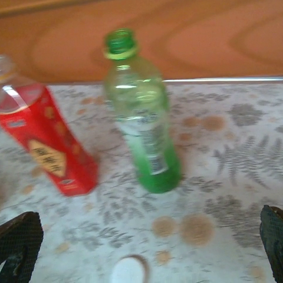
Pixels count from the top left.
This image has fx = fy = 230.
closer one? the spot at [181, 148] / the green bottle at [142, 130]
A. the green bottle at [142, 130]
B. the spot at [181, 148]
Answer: A
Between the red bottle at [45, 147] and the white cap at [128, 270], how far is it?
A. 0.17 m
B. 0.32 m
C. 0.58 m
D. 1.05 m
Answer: A
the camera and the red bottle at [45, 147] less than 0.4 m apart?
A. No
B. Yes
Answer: B
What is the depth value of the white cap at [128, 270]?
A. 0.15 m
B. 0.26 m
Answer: B
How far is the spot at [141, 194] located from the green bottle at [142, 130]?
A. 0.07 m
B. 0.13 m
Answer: B
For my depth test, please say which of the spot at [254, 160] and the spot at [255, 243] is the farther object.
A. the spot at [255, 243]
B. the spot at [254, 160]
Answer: B
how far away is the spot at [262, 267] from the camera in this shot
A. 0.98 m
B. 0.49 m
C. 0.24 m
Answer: C
